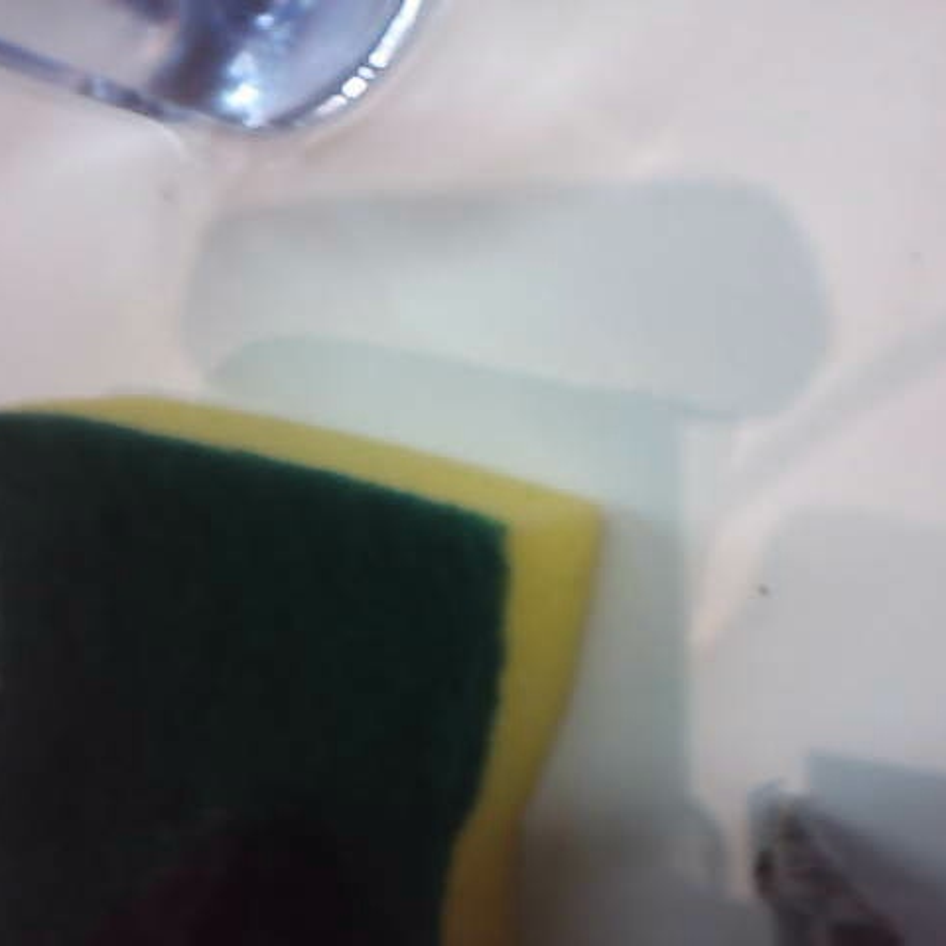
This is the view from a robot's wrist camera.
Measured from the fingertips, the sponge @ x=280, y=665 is 0.030 m away.
